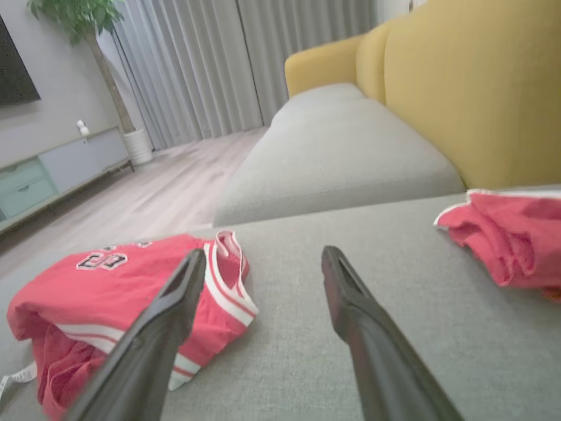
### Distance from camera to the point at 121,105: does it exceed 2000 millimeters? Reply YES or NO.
YES

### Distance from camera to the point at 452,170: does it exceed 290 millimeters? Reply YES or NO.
YES

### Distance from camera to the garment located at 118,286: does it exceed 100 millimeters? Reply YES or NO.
YES

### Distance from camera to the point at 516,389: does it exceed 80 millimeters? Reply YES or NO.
YES

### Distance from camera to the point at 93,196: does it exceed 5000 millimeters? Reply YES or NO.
NO

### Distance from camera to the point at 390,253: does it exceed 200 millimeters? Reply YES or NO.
YES

